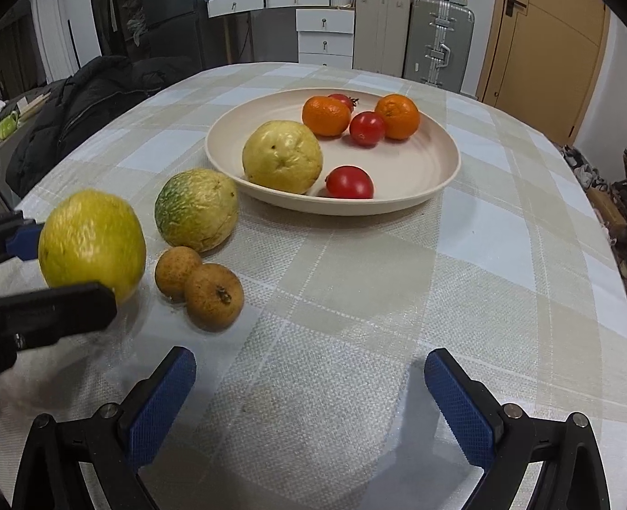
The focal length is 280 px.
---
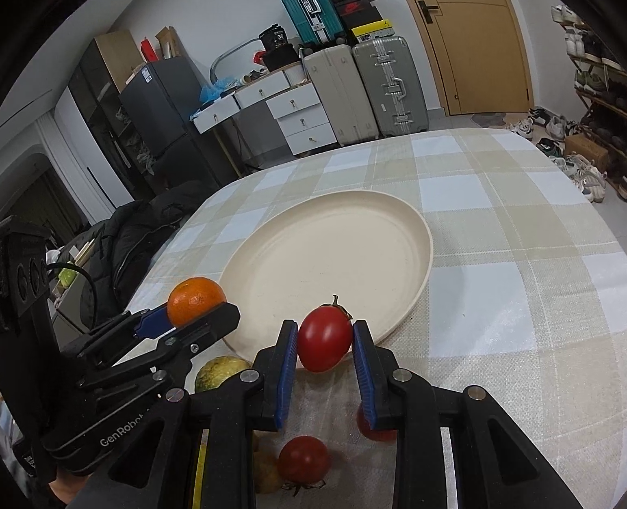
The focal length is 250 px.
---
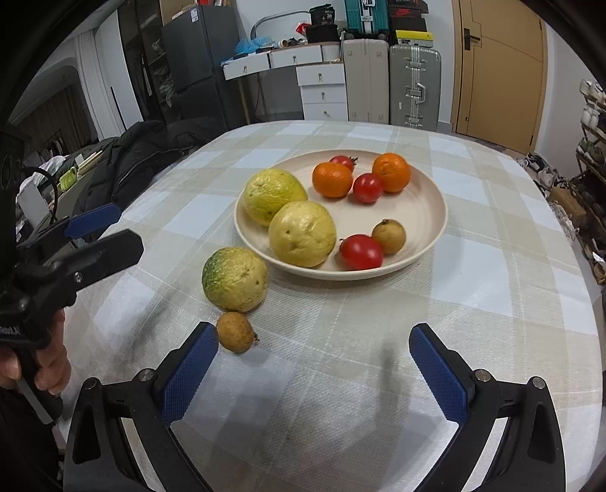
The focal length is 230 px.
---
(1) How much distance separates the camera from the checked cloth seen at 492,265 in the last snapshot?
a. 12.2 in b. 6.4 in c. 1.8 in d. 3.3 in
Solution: b
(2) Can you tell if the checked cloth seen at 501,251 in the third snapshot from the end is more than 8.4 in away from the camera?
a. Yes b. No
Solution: b
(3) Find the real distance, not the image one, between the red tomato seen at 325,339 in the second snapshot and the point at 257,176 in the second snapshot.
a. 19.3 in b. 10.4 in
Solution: a
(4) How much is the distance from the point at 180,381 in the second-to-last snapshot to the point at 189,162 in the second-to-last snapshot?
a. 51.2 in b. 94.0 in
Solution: b
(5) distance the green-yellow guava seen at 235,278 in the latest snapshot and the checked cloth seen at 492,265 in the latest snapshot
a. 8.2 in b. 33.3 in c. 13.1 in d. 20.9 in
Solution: a
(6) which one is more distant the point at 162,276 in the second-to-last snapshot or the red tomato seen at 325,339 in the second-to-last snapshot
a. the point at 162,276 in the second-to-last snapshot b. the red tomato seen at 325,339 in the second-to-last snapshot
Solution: a
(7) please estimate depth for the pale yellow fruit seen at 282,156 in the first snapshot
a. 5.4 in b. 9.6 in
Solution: a
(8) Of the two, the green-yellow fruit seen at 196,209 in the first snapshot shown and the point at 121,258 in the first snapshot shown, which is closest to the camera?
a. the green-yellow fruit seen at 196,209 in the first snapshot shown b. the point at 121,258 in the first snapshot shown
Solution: b
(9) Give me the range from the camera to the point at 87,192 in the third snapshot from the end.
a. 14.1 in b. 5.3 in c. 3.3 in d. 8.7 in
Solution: c
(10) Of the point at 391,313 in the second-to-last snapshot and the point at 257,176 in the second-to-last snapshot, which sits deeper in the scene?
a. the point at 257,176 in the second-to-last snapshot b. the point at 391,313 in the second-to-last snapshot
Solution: a
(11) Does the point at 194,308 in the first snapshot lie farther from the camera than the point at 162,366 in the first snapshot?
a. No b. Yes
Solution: b
